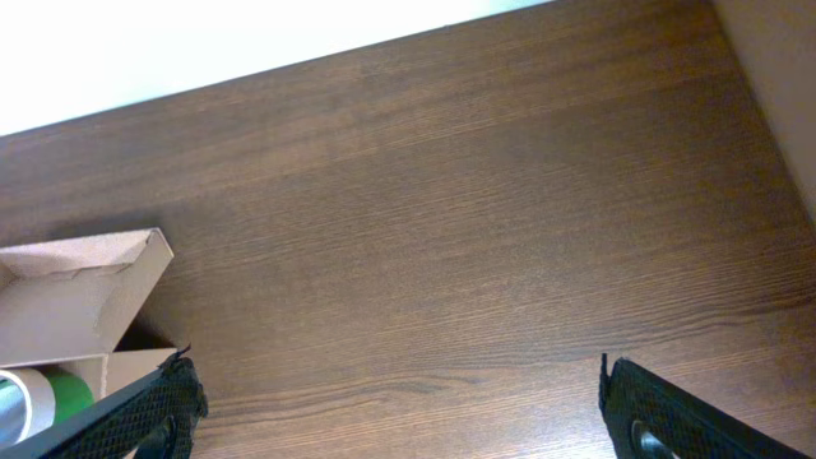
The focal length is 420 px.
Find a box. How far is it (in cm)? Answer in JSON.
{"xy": [78, 282], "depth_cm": 45.6}
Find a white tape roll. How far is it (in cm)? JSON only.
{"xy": [27, 393], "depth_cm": 38.7}
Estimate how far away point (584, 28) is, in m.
0.508
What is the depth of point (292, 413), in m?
0.435
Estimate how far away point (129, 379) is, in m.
0.381
